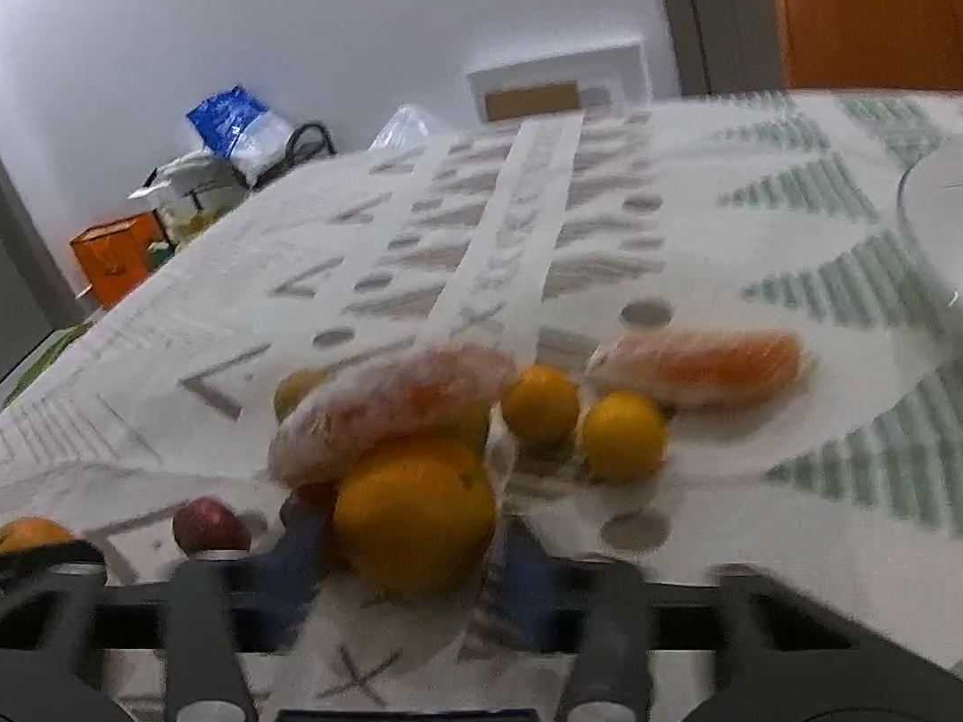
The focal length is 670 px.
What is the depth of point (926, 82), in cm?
47.1
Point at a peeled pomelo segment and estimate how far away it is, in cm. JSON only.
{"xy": [415, 392], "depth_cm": 15.8}
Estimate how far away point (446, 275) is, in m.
0.30
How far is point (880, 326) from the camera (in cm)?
18.1
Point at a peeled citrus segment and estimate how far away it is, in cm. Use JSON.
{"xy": [683, 368], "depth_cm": 18.3}
